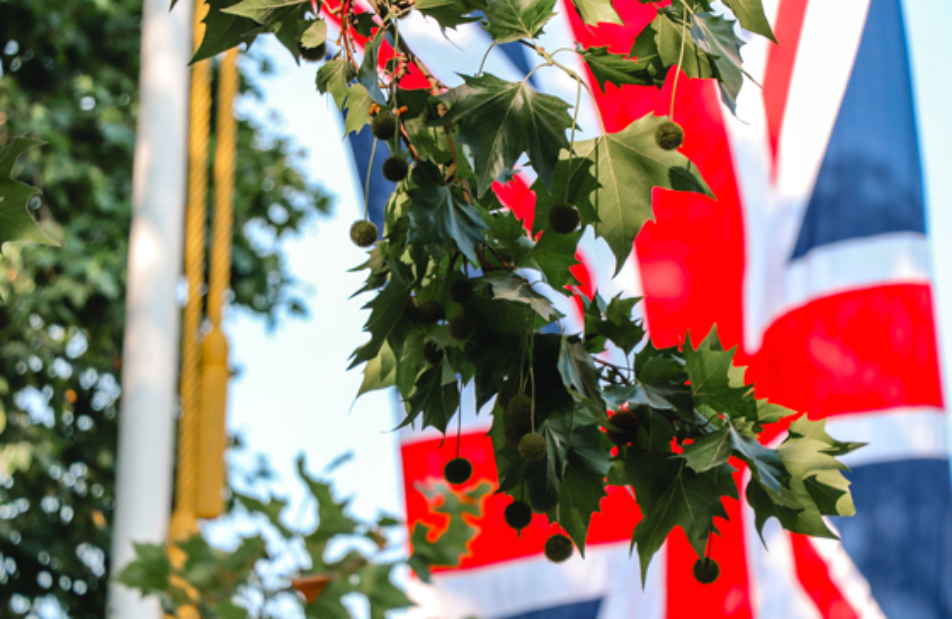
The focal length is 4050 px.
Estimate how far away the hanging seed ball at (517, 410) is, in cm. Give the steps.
Endpoints: (519, 393), (519, 425)
Actual size ≈ 3.4 cm
Apparent size = 425 − 393 = 32 px
Distance from the camera = focal length × actual size / apparent size = 4050 × 3.4 / 32 = 430.3 cm
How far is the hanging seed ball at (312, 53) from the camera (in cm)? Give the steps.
Endpoints: (299, 52), (326, 52)
Actual size ≈ 3.0 cm
Apparent size = 326 − 299 = 27 px
Distance from the camera = focal length × actual size / apparent size = 4050 × 3.0 / 27 = 450.0 cm
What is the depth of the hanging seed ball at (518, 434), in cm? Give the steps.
Endpoints: (510, 421), (510, 446)
Actual size ≈ 2.6 cm
Apparent size = 446 − 421 = 25 px
Distance from the camera = focal length × actual size / apparent size = 4050 × 2.6 / 25 = 421.2 cm
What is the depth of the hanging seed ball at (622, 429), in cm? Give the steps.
Endpoints: (622, 408), (622, 445)
Actual size ≈ 3.9 cm
Apparent size = 445 − 408 = 37 px
Distance from the camera = focal length × actual size / apparent size = 4050 × 3.9 / 37 = 426.9 cm
